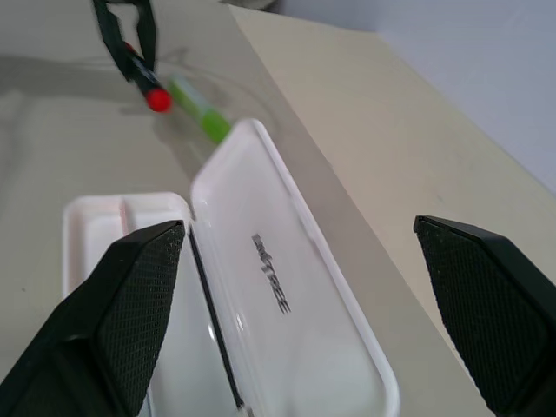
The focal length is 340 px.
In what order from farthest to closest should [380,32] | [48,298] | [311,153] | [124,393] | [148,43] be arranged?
[380,32] → [311,153] → [148,43] → [48,298] → [124,393]

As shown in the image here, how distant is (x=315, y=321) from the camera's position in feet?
0.619

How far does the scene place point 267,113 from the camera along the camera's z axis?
0.448 metres

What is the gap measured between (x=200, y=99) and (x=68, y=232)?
0.635ft

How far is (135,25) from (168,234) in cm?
28.1

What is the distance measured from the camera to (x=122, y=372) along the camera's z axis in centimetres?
6.2

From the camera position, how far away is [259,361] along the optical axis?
21.6 cm

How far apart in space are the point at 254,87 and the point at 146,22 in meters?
0.203

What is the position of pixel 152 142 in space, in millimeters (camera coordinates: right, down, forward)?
(-119, -64, 337)

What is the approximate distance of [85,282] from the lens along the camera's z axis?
6.5cm

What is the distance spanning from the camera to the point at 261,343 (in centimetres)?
21.7

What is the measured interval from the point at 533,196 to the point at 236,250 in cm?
50.5

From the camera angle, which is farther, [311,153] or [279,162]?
[311,153]

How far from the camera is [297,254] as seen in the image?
204 millimetres

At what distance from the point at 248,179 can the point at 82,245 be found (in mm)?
126

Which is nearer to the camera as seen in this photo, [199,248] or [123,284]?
[123,284]

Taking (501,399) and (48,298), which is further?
(48,298)

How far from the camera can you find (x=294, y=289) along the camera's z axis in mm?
203

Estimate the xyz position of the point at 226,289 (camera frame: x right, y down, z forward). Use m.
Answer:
(-0.033, 0.059, 0.246)

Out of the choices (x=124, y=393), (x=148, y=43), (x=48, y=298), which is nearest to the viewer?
(x=124, y=393)

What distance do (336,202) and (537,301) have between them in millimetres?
312

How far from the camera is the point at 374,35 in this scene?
805 mm

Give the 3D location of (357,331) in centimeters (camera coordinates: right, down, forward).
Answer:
(4.2, 6.2, 17.1)
